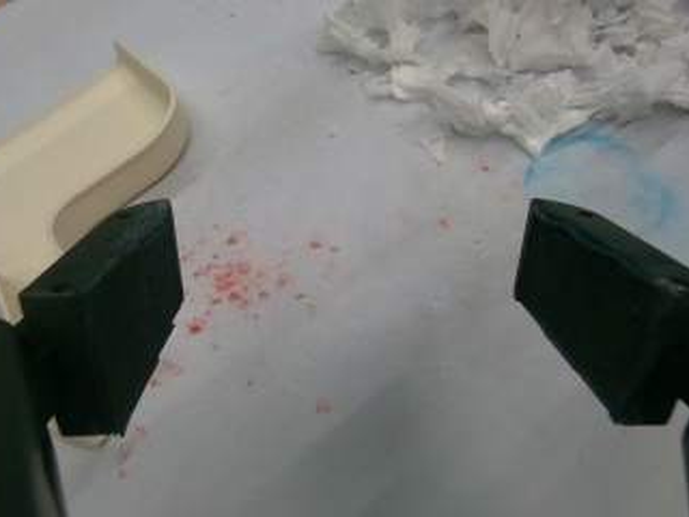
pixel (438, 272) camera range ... 15.2 cm
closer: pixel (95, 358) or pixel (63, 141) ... pixel (95, 358)
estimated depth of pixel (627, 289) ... 7.5 cm
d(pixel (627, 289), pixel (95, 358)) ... 8.3 cm
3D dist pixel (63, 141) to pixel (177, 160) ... 6.8 cm
